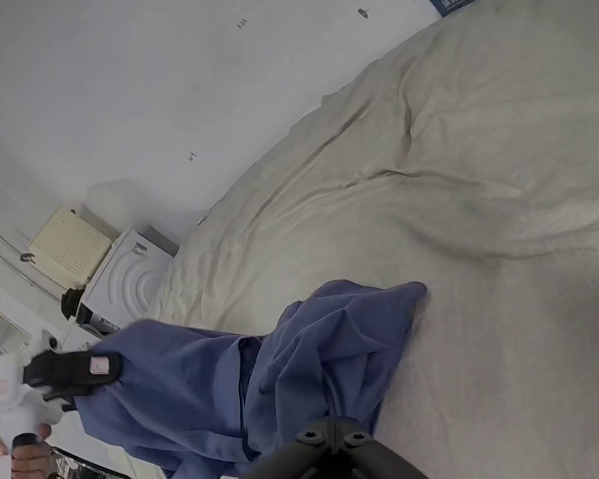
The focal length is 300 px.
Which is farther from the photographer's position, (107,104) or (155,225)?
(155,225)

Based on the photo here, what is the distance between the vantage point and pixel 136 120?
1299 millimetres

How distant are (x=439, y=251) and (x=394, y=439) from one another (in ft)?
0.48

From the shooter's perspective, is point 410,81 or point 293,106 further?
point 293,106

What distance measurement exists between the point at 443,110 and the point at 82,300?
158.6 cm

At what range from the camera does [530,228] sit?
0.544 feet

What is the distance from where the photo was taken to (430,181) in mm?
282

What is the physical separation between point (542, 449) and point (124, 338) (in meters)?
0.35

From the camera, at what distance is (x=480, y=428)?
0.12 m

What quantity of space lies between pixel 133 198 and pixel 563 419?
6.422ft

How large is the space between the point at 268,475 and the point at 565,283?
7.09 inches

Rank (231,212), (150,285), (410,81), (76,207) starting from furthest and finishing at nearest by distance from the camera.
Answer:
(76,207) → (150,285) → (231,212) → (410,81)

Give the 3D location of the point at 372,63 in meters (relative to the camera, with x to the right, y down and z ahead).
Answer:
(0.240, -0.645, 0.956)

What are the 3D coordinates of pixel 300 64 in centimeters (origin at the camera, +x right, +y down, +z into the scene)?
(-1.1, -67.8, 104.7)

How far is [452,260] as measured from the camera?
0.20 metres

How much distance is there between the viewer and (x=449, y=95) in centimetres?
35.3

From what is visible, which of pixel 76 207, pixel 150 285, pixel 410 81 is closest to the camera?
pixel 410 81

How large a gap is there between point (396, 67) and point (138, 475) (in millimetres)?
1186

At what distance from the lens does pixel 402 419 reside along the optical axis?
15.7 centimetres

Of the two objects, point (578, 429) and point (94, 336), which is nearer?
point (578, 429)

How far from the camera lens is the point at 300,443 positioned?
7.6 centimetres

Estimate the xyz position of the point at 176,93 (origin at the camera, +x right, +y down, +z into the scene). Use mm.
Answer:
(-550, -662, 1187)

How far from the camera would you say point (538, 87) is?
230mm
